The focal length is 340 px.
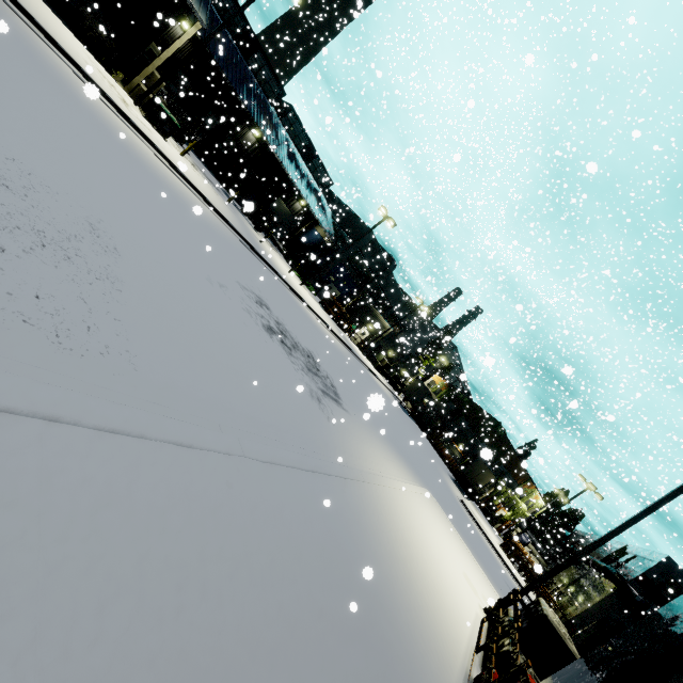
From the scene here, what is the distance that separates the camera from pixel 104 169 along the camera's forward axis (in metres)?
8.30

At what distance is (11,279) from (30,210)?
1.76 m

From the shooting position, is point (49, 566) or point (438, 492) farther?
point (438, 492)

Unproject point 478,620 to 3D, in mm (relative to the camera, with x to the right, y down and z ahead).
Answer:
(3868, 7872, 9633)

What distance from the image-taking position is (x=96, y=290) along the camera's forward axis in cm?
484

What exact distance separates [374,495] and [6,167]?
9502 millimetres

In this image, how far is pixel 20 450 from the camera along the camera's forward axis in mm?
2398

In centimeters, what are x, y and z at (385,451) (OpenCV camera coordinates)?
(203, 507, 1566)

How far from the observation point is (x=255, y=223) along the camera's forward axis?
29.5m

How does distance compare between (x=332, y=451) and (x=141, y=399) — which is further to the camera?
(x=332, y=451)

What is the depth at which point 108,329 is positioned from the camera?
4.52m

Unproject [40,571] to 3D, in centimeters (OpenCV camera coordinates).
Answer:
(-182, 139, 207)

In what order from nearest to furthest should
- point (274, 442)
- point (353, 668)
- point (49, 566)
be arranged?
point (49, 566), point (353, 668), point (274, 442)

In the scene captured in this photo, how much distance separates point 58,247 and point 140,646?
4.91 metres

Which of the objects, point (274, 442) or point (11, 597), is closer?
point (11, 597)

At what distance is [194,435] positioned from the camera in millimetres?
4094

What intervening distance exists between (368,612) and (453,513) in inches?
748

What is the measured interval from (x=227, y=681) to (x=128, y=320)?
4.43 meters

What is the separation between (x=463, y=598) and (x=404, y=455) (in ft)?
34.0

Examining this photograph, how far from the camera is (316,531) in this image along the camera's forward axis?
516 centimetres

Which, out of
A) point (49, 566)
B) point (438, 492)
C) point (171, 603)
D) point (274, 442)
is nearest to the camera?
point (49, 566)

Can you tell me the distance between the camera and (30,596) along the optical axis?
196 cm

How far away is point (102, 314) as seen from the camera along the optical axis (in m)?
4.63
